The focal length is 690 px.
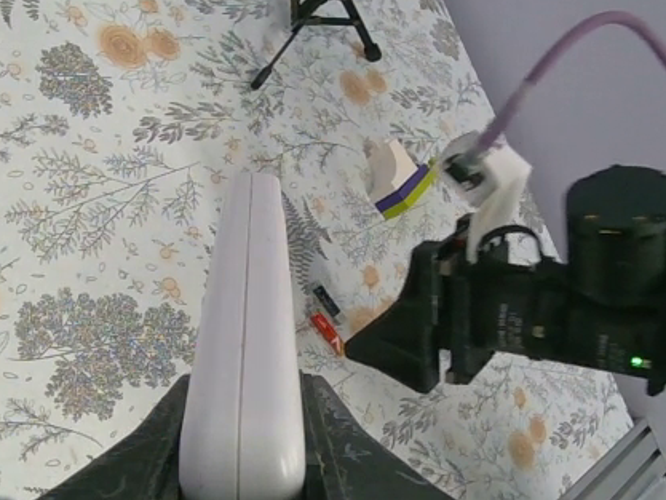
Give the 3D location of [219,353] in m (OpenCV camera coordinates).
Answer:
(-0.017, 0.016, 0.101)

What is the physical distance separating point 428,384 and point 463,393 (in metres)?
0.22

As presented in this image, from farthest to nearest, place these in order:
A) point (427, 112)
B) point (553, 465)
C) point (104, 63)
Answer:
point (427, 112) > point (553, 465) > point (104, 63)

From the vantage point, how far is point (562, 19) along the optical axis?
852 mm

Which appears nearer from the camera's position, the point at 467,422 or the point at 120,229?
the point at 120,229

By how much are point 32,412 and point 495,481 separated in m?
0.44

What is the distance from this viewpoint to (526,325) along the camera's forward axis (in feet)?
1.40

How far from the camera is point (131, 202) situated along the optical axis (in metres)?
0.50

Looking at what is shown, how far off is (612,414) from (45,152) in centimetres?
69.5

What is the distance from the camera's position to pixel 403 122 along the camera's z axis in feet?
2.50

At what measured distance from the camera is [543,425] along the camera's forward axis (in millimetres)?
736

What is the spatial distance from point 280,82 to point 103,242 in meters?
0.26

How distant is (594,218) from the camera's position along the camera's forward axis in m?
0.36

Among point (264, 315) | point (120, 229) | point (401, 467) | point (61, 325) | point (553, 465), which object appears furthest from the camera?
point (553, 465)

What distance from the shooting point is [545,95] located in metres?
0.88

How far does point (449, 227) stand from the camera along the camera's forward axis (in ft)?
2.47

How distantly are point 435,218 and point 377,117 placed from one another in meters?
0.12

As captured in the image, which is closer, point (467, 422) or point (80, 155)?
point (80, 155)

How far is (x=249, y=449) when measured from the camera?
0.08 meters

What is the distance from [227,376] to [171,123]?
486mm

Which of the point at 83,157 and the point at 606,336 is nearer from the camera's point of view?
the point at 606,336

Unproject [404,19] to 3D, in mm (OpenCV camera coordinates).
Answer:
(82, -269, 841)

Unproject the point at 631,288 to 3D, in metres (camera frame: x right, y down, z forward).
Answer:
(0.155, 0.021, 0.375)
